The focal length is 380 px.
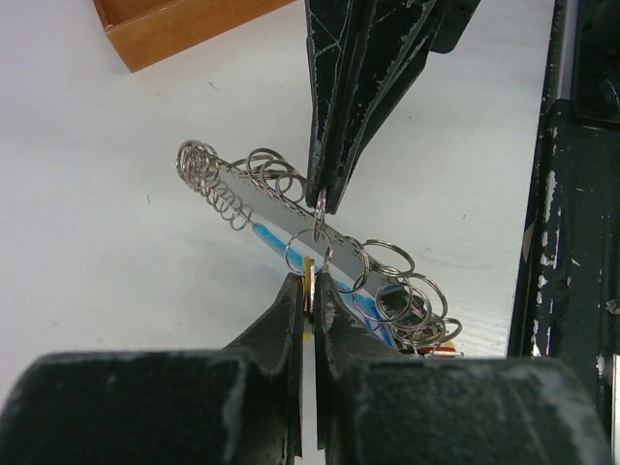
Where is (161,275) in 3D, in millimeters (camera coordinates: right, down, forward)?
(-123, 35, 300)

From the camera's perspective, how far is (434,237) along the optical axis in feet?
0.942

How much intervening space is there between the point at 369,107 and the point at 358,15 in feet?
0.083

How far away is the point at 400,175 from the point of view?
0.313 meters

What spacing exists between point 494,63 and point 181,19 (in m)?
0.313

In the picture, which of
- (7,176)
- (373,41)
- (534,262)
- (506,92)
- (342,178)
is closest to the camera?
(373,41)

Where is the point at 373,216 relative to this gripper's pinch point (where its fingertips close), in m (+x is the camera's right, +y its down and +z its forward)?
(0.048, -0.031, 0.151)

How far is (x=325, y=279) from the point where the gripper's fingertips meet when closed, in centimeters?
1.8

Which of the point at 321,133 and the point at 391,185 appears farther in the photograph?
the point at 391,185

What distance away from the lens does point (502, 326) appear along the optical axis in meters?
0.255

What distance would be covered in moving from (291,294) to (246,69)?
0.336 m

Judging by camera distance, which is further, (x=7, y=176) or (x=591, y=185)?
(x=7, y=176)

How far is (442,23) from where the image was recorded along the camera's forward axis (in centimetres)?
13.9

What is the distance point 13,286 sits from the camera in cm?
31.1

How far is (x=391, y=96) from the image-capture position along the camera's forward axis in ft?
0.503

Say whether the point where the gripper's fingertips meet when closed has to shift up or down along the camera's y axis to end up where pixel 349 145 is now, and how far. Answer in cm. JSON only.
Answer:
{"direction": "up", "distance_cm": 4.7}

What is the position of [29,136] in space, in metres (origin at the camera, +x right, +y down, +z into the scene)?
(-0.293, -0.098, 0.383)

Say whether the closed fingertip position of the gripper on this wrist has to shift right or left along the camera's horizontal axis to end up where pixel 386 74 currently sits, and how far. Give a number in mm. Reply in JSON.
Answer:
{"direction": "right", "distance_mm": 23}

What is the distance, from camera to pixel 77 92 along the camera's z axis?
1.320ft

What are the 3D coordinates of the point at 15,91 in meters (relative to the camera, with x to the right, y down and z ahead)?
(-0.333, -0.155, 0.414)

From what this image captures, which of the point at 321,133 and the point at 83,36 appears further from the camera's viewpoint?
the point at 83,36

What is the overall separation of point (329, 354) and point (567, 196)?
0.289 metres

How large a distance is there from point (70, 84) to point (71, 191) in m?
0.145

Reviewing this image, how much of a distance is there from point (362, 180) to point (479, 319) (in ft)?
0.453

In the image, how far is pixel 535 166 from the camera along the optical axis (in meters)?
0.304

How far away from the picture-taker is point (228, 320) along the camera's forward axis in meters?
0.278

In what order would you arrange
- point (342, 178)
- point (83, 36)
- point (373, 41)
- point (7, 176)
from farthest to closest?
point (83, 36) → point (7, 176) → point (342, 178) → point (373, 41)
